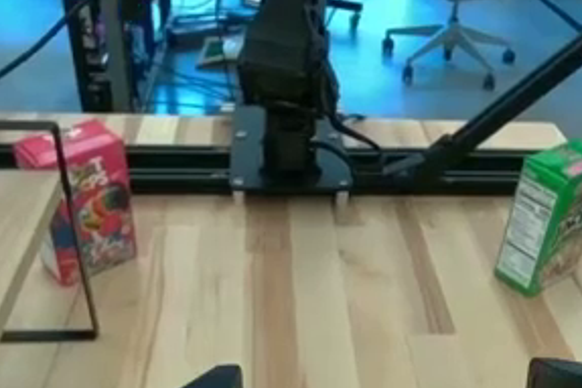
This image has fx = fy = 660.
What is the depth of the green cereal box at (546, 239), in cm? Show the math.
Physical span: about 13.8 cm
Opposite edges: (530, 295), (576, 141)
Apparent span = sqrt((576 - 530)^2 + (295 - 141)^2) = 161 px
Distance = focal length * physical span / apparent span = 660 * 13.8 / 161 = 56.6 cm
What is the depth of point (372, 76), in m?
3.35
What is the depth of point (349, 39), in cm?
378.9
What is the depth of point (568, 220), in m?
0.56
